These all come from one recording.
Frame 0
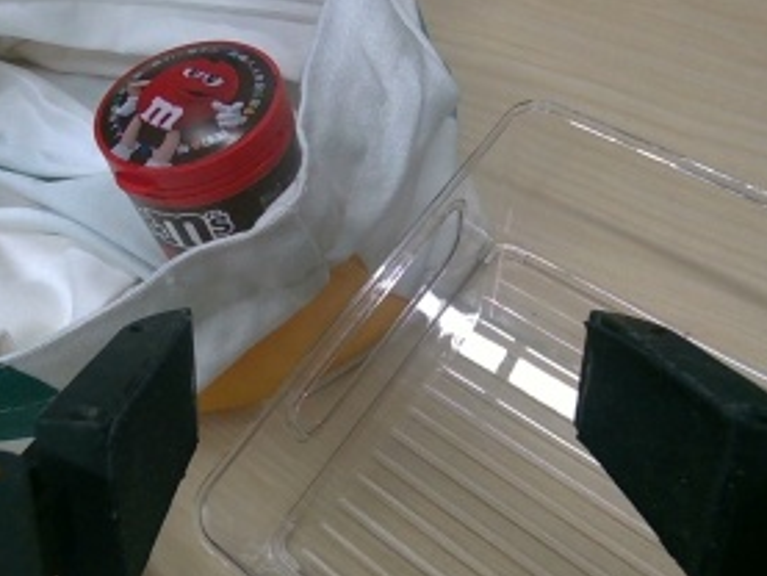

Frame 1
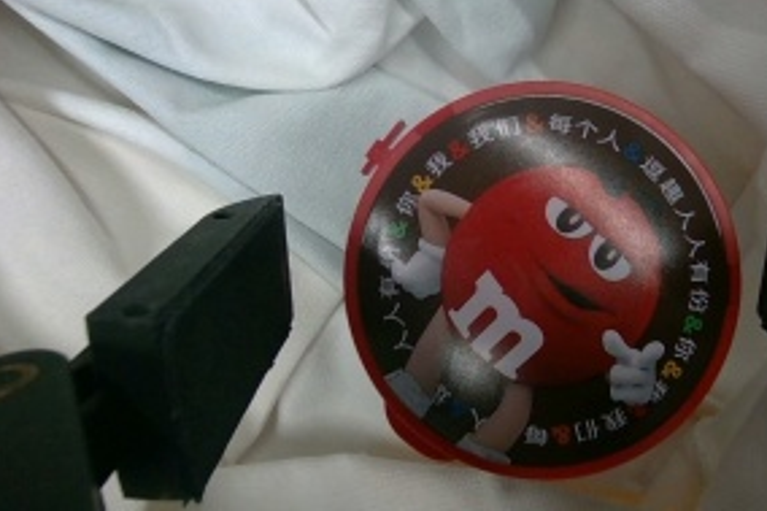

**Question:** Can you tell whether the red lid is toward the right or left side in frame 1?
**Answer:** right

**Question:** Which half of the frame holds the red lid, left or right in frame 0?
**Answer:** left

